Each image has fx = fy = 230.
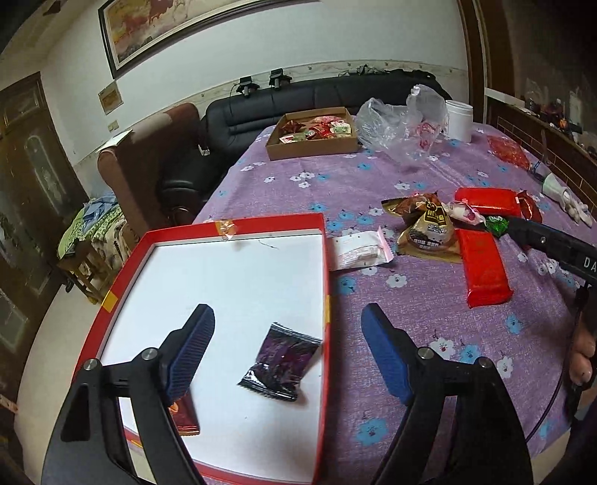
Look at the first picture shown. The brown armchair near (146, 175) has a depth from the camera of 1109 millimetres.
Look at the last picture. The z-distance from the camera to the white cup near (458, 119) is 395 millimetres.
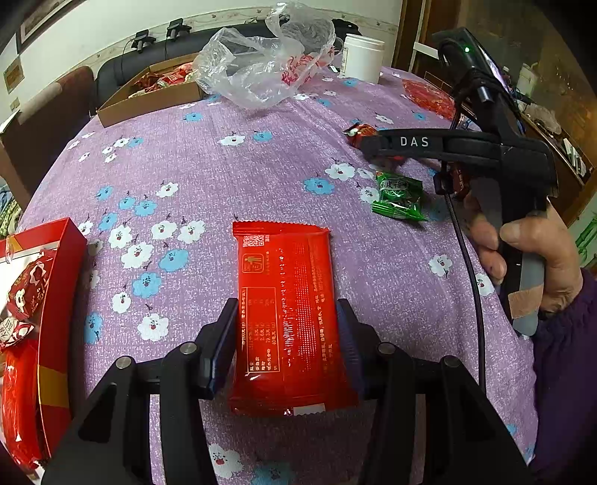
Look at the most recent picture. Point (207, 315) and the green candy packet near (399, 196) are 161 millimetres apart.
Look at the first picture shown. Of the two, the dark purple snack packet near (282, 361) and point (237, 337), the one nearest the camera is the dark purple snack packet near (282, 361).
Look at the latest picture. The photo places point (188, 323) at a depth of 118 millimetres.
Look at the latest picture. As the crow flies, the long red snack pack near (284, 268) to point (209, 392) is 75 millimetres.
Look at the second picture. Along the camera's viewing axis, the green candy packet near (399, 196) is 164 millimetres out.
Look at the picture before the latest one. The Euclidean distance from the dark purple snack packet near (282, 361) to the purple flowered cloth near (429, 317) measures 137 millimetres.
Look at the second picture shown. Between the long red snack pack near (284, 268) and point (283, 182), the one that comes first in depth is the long red snack pack near (284, 268).
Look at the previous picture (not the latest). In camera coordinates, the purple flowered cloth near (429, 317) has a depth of 174 millimetres.
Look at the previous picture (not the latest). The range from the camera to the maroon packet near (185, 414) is 131 millimetres.
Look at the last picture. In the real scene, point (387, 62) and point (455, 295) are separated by 1868 millimetres, point to point.
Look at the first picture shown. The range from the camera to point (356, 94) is 1252 millimetres.
